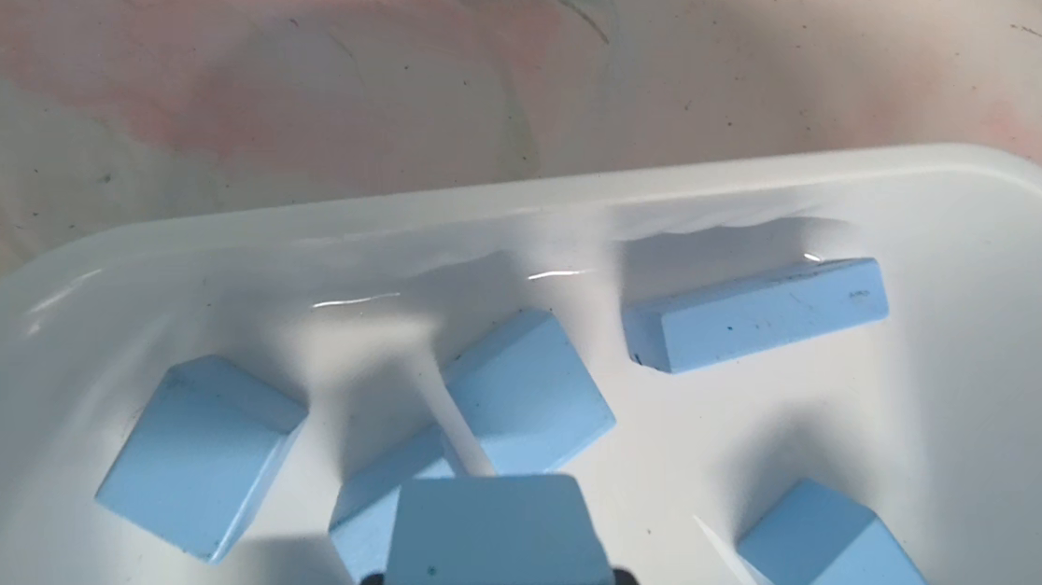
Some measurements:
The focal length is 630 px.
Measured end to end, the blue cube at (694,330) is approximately 65 millimetres.
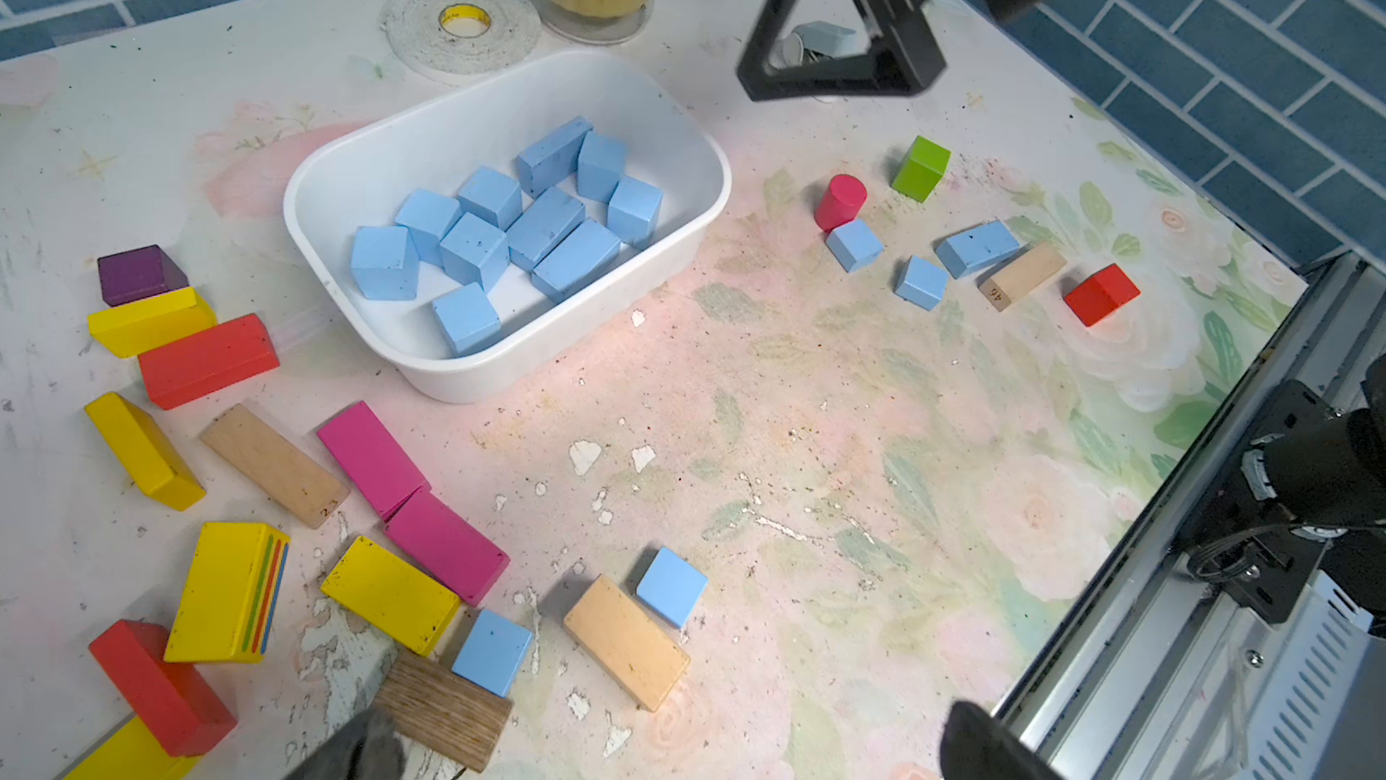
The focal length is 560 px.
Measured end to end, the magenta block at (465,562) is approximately 61 millimetres.
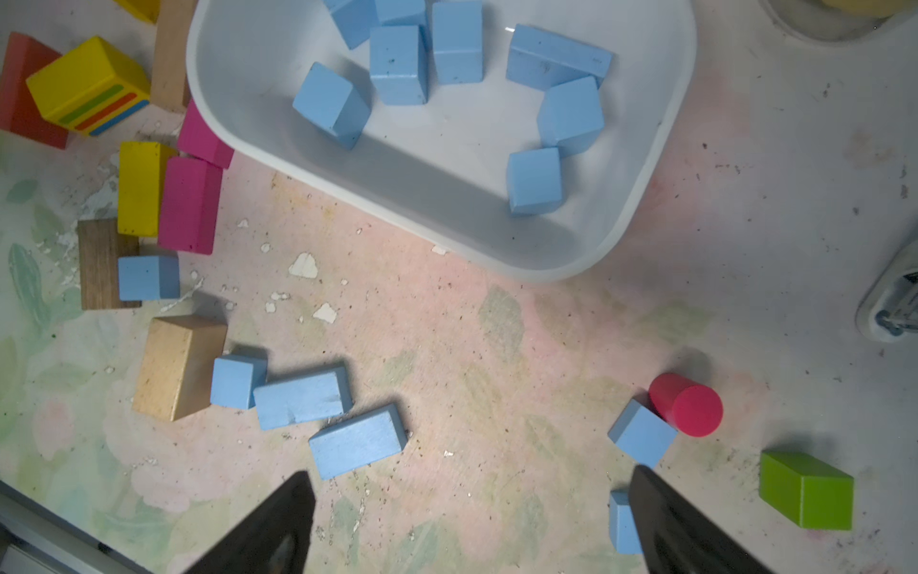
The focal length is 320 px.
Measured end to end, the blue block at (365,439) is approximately 65 millimetres.
